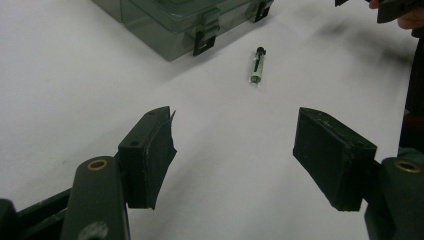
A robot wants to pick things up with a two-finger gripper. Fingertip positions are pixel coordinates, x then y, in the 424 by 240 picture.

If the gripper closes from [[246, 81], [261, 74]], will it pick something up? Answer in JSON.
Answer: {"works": false, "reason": "finger_hits_object"}

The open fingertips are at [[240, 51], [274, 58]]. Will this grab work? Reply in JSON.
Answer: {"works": true}

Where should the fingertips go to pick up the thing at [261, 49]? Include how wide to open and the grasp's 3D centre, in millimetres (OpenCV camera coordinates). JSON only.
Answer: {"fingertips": [[242, 61], [270, 72]], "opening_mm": 31, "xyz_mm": [46, -54, 223]}

